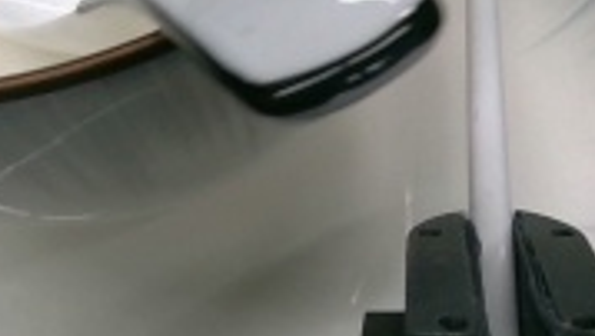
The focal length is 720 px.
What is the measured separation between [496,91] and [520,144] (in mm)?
14

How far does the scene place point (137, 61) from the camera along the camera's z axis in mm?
77

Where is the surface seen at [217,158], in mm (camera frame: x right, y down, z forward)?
(-10, -1, 99)

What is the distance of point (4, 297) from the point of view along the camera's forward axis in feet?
0.463

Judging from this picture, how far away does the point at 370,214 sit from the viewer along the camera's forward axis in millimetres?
139

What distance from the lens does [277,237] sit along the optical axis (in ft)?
0.459

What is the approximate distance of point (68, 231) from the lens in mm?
147

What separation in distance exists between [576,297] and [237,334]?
0.234 ft

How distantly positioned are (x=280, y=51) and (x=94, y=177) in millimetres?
47

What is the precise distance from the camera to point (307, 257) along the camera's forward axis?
137mm

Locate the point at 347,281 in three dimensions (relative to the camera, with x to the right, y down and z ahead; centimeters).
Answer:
(0.9, 2.1, 13.3)

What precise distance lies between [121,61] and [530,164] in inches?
3.50

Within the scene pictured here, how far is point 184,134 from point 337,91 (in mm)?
42

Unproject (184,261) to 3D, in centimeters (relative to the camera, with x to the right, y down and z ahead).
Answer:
(-2.1, 1.8, 14.0)

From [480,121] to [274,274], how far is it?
1.87 inches

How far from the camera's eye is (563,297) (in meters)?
0.076

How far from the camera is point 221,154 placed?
0.098 m

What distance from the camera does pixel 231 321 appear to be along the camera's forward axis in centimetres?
13.3
